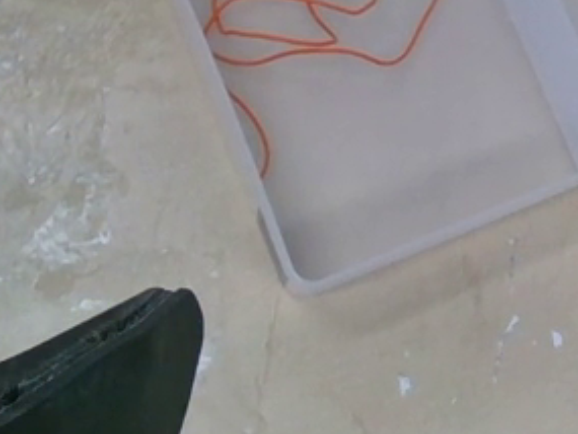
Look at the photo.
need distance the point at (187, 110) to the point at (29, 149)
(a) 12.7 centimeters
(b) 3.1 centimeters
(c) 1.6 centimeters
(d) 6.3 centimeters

(d)

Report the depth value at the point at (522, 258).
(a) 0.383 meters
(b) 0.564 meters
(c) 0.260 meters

(a)

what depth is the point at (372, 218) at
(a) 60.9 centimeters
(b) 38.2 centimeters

(b)

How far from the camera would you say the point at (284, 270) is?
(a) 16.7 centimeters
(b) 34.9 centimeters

(b)

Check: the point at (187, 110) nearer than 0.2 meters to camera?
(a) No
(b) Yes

(a)

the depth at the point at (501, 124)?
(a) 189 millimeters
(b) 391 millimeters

(b)

